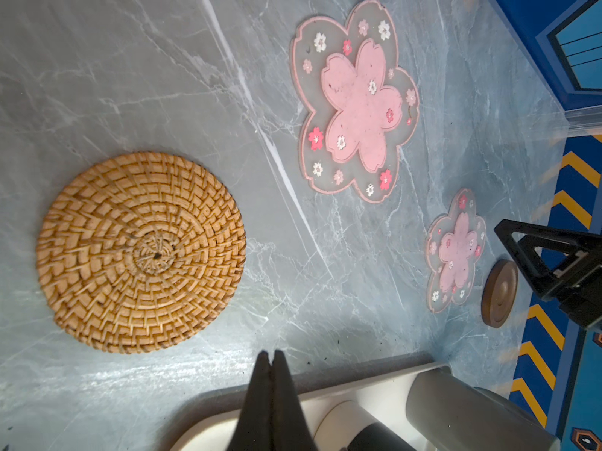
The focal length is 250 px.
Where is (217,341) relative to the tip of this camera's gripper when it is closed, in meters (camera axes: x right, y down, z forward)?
(-0.047, 0.026, 0.077)

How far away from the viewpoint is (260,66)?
162 millimetres

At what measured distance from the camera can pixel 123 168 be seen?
119 mm

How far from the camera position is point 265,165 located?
0.574ft

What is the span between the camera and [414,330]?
0.331 m

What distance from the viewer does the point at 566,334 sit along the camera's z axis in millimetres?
619

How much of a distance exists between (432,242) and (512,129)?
24.4 centimetres

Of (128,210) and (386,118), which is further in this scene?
(386,118)

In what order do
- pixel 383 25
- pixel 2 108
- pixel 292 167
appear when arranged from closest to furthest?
pixel 2 108 < pixel 292 167 < pixel 383 25

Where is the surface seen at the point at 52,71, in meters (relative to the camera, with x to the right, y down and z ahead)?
(-0.114, -0.066, 0.102)

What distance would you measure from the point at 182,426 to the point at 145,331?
75 millimetres

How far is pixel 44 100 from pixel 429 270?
372 millimetres

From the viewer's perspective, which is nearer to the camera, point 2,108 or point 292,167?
point 2,108

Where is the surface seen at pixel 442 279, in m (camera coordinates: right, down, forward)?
(0.179, 0.065, 0.353)

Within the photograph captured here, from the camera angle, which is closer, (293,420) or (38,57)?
(293,420)

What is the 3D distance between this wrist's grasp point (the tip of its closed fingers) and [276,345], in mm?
117

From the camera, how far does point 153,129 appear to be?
0.426ft

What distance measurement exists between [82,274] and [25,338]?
0.125ft

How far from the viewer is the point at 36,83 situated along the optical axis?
0.099m

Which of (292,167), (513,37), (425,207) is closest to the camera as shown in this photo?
(292,167)

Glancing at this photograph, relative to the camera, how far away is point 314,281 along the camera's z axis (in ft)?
0.715

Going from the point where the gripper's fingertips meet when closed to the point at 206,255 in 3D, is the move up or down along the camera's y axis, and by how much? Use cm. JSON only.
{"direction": "up", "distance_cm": 3.2}

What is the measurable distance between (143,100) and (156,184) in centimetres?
4.2

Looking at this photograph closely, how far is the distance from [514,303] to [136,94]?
68.1 cm

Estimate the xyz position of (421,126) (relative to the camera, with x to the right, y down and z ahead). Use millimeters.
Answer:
(123, -97, 281)

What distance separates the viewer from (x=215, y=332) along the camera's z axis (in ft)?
0.555

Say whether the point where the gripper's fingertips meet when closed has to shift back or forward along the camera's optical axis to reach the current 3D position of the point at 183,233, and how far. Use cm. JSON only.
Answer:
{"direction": "forward", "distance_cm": 4.8}
